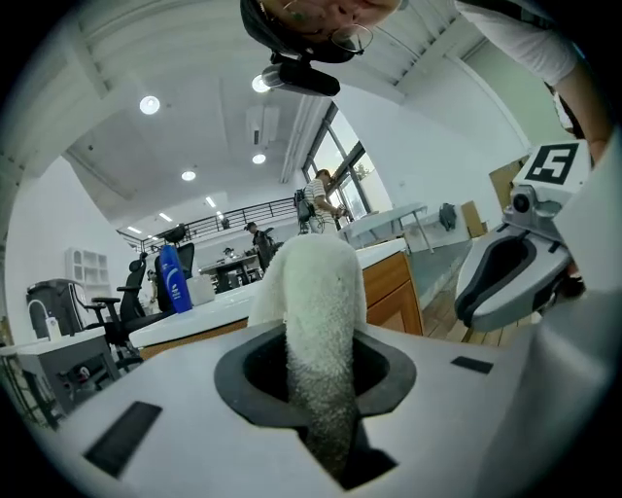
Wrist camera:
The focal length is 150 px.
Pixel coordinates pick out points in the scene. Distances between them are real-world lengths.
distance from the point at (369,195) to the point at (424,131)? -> 228 centimetres
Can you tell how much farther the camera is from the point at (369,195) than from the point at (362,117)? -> 127 centimetres
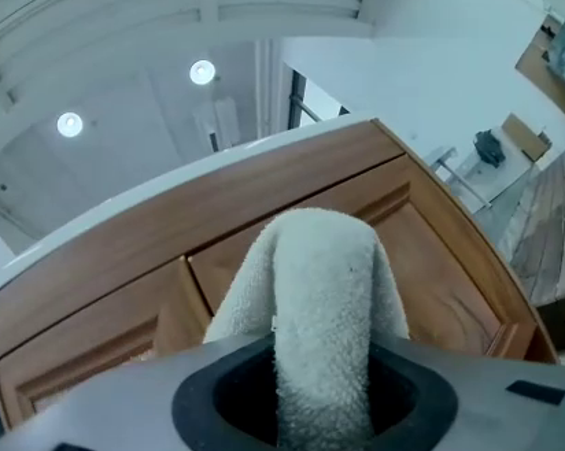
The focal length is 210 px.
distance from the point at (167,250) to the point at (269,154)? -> 14 centimetres
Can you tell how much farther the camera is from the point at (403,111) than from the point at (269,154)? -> 219 centimetres
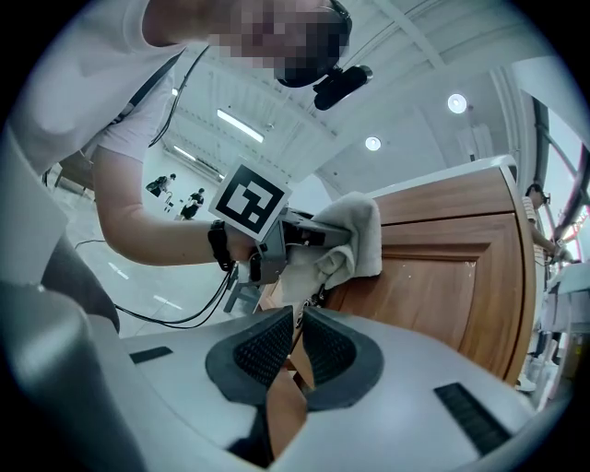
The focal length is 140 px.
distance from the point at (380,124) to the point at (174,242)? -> 272 centimetres
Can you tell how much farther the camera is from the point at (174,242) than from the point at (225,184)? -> 3 centimetres
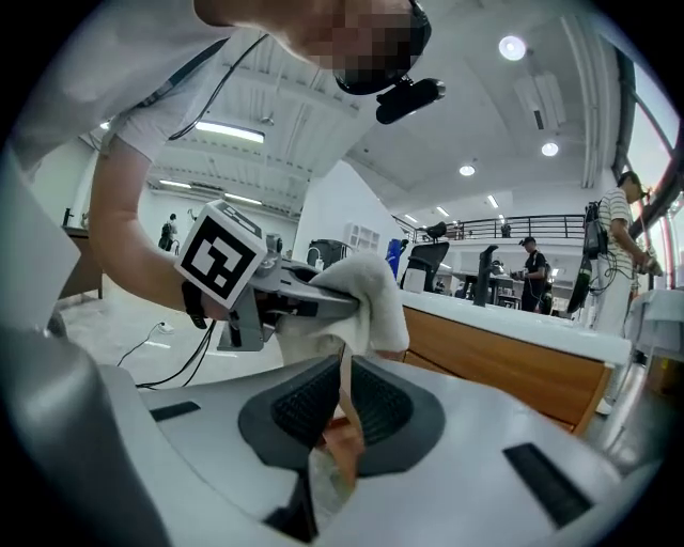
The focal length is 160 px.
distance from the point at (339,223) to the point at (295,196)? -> 289 centimetres
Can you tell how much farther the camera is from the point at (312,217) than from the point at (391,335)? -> 350 centimetres
